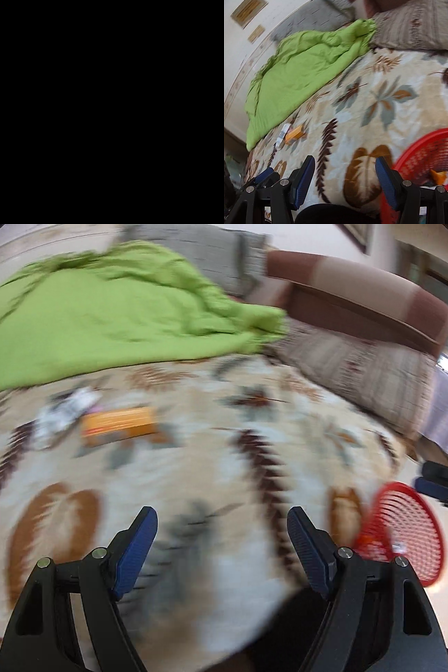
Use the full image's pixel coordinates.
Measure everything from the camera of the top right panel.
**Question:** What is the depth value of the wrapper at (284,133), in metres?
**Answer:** 0.517 metres.

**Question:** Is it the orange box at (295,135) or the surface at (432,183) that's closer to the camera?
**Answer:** The surface at (432,183).

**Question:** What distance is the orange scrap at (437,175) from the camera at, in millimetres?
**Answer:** 183 millimetres.

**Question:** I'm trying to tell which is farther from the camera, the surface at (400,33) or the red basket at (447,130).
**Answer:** The surface at (400,33).

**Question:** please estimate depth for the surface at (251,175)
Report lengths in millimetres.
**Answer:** 580 millimetres.

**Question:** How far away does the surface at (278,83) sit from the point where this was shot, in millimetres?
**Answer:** 774 millimetres.

